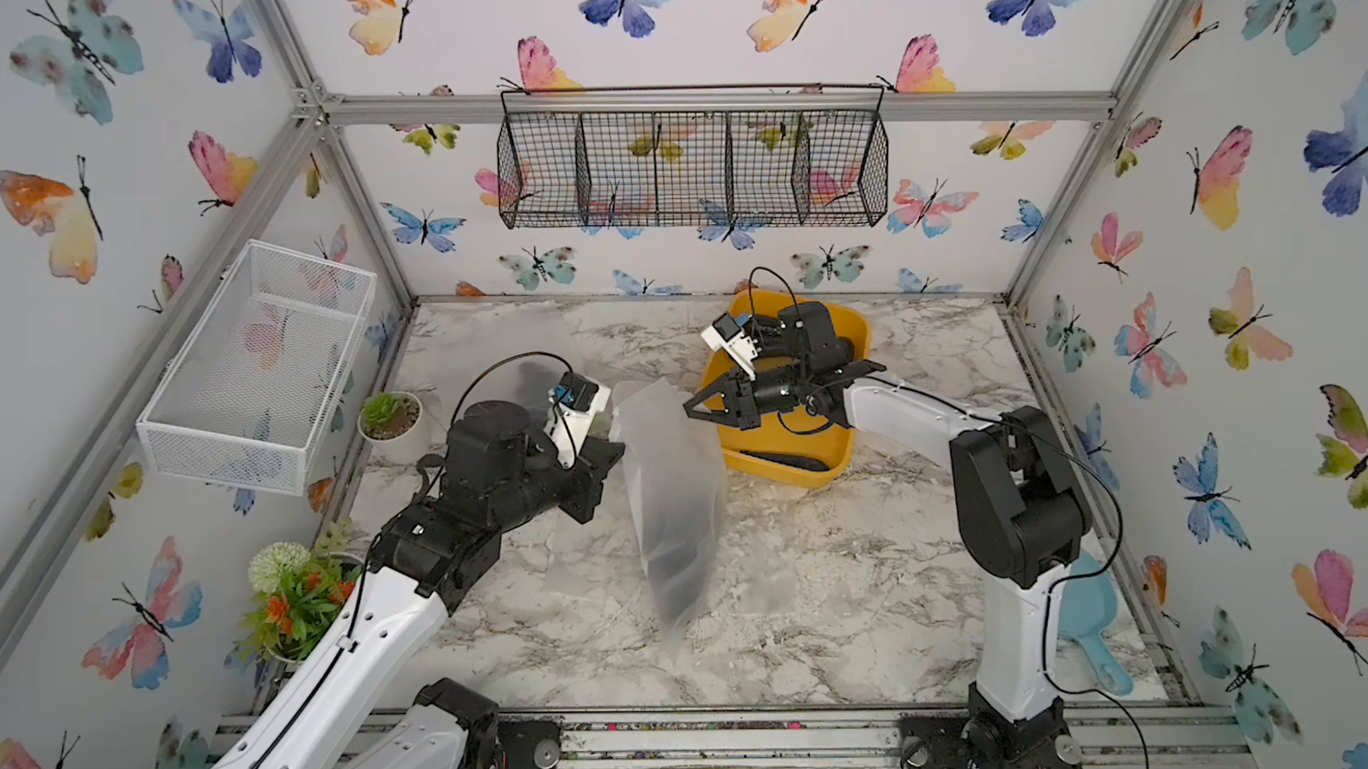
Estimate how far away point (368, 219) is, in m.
1.096
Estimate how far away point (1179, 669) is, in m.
0.860
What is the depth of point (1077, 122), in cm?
98.9
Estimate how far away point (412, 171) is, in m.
1.048
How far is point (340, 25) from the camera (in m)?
0.882
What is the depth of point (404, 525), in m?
0.526
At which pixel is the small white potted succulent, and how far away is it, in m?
(386, 422), 0.947 m
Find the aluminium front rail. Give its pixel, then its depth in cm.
(831, 756), 76.4 cm
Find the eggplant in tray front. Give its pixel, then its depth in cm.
(814, 465), 96.1 cm
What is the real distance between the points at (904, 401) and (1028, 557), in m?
0.183
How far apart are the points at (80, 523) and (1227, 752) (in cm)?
122.9
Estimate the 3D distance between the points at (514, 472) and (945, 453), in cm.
39.5
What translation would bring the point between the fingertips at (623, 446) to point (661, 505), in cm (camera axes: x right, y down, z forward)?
4.3, 7.9, 4.3
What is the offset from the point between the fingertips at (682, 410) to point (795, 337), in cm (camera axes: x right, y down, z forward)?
14.0, -9.6, -6.6
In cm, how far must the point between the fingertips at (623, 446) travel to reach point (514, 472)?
18.5
